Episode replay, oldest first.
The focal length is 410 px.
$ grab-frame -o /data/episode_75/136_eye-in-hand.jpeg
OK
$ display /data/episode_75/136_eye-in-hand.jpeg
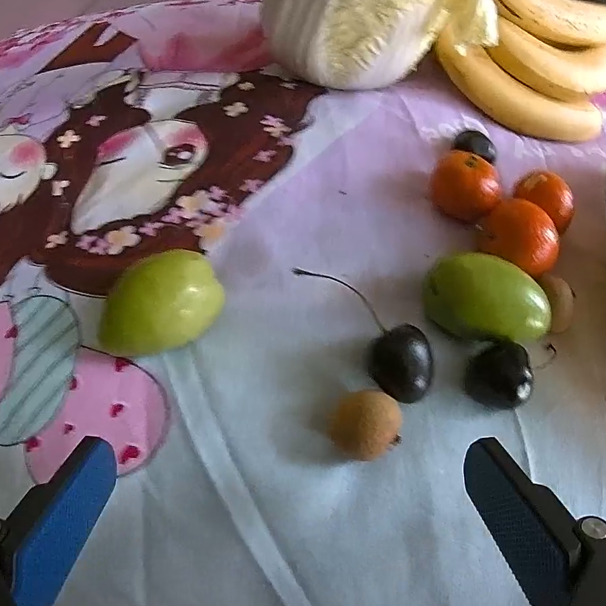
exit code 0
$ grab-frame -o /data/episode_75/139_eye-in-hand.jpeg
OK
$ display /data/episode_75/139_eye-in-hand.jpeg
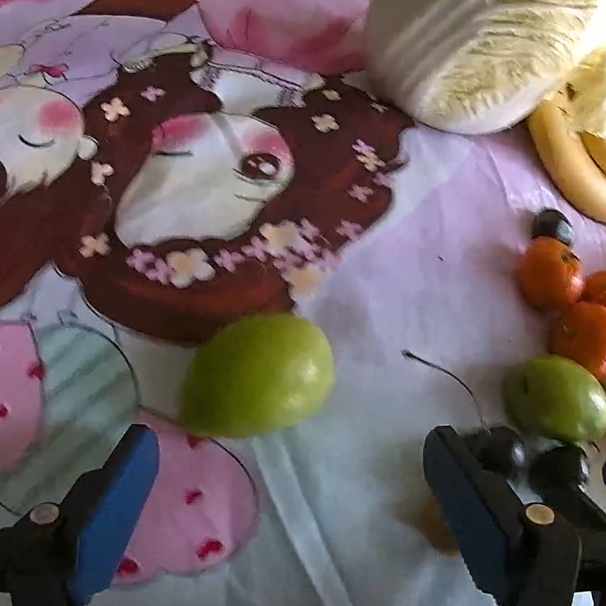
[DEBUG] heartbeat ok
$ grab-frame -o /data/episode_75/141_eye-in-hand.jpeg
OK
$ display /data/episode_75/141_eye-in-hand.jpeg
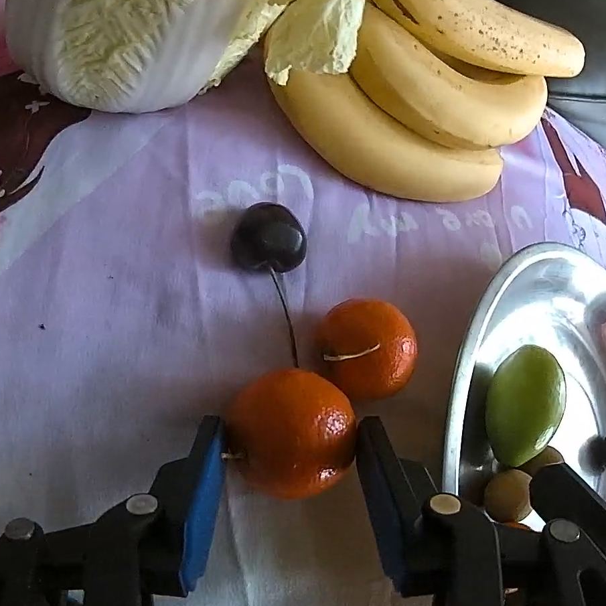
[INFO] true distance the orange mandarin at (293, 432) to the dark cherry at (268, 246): 6.7 cm.
